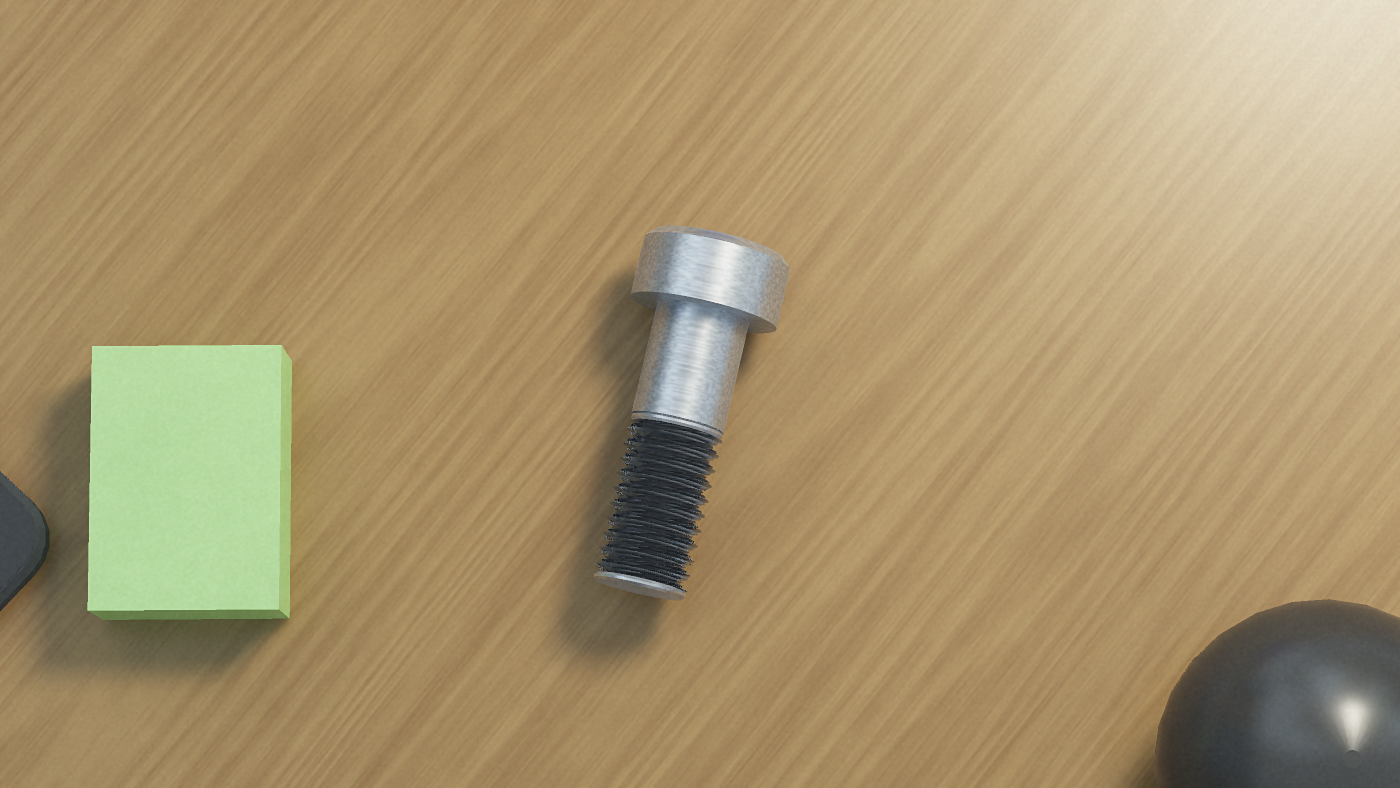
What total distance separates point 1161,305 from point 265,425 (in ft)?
0.621

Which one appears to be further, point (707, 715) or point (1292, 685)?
point (707, 715)

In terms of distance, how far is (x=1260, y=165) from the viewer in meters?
0.808

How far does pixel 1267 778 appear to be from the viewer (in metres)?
0.726

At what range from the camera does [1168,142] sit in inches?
31.83

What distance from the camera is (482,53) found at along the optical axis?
81.1cm

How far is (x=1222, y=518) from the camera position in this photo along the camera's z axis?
79.7cm

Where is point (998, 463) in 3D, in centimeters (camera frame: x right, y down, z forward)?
(6.2, 1.5, 79.8)

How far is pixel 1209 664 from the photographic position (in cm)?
74.6

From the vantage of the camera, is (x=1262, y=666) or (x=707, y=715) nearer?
(x=1262, y=666)

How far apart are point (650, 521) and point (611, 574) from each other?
1.3cm

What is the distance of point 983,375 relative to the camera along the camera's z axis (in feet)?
2.628

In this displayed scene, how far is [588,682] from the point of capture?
791mm

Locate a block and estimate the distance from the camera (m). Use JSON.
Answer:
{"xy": [190, 482], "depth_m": 0.776}

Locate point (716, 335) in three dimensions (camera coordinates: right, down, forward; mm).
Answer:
(3, -12, 777)

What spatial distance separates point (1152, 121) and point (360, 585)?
0.194m
